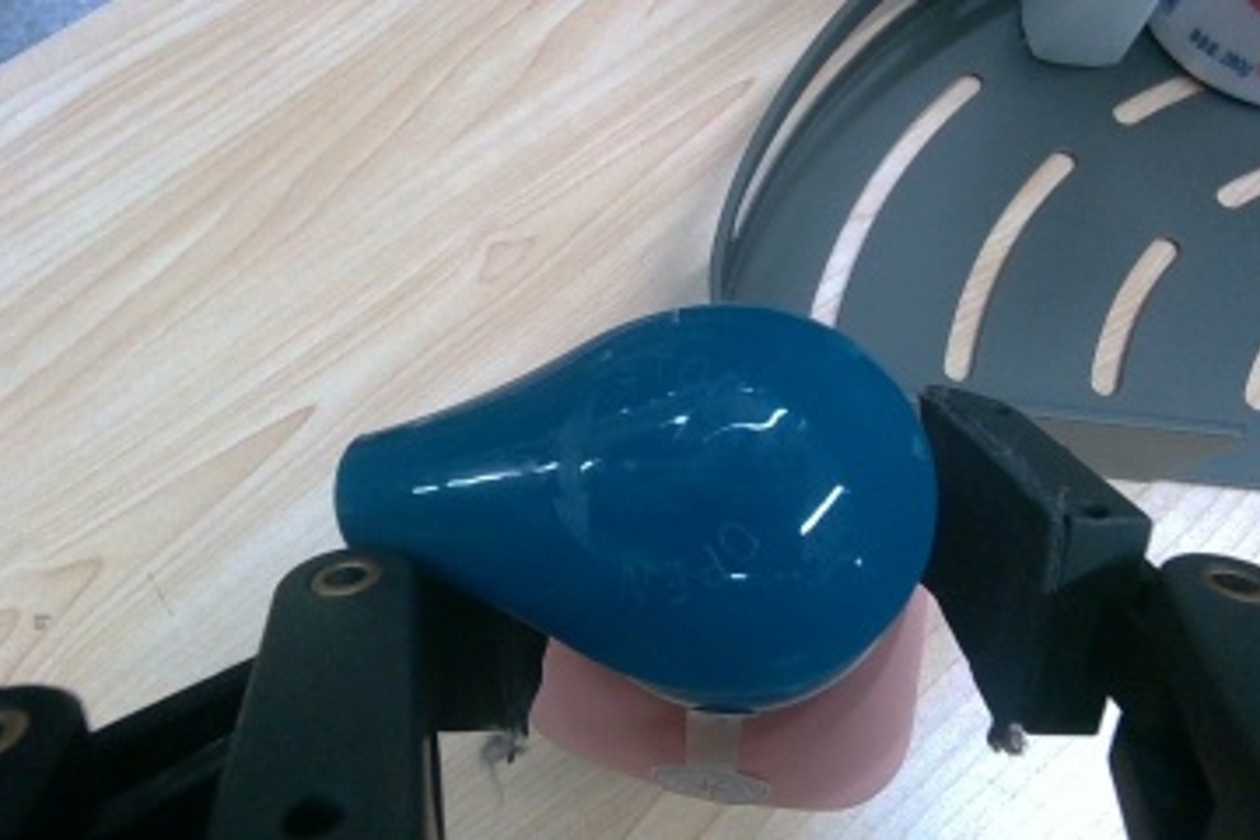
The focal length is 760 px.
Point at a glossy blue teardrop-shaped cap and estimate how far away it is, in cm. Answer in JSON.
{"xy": [670, 498], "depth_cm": 7.6}
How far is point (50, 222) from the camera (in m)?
0.257
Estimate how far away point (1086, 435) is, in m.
0.179
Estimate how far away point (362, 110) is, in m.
0.263
